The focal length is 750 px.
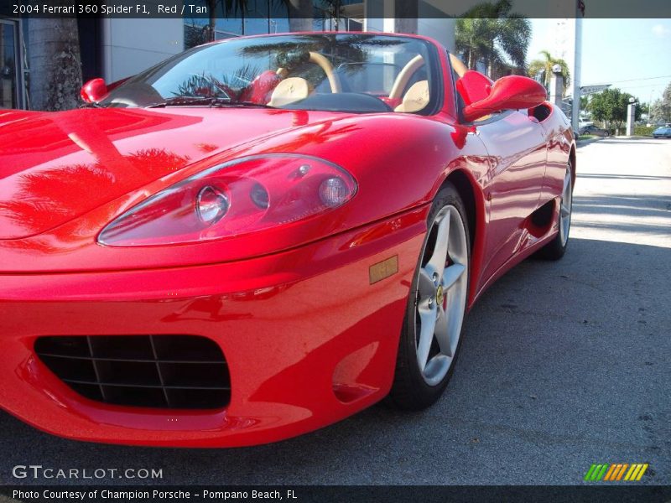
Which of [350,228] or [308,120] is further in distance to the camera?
[308,120]

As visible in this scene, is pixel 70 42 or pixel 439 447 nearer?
pixel 439 447

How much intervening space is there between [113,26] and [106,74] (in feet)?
2.66

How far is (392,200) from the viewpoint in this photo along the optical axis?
1880 mm

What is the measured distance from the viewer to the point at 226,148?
195 centimetres

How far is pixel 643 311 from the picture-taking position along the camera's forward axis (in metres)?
3.49

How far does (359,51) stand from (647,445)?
181 centimetres

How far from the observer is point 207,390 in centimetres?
169

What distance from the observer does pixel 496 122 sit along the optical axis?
3.05 metres

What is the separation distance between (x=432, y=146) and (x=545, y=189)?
1.75 metres

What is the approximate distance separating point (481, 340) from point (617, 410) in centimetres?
77

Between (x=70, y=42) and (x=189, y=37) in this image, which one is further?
(x=189, y=37)

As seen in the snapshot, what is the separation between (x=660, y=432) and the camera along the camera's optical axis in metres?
2.16

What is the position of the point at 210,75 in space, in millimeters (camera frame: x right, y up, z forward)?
(-496, 695, 2979)

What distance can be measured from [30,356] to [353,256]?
72cm

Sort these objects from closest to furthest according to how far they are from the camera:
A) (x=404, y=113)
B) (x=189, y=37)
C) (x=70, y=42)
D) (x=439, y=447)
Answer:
(x=439, y=447) → (x=404, y=113) → (x=70, y=42) → (x=189, y=37)

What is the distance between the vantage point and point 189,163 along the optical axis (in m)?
1.86

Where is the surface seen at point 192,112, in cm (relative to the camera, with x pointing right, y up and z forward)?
(-48, 46, 251)

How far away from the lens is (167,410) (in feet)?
5.36

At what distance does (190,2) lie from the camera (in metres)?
14.4

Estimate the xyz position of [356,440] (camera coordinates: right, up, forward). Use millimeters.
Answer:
(58, -516, 2055)

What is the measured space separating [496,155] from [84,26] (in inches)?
447

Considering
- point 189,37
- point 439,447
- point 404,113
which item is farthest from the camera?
point 189,37
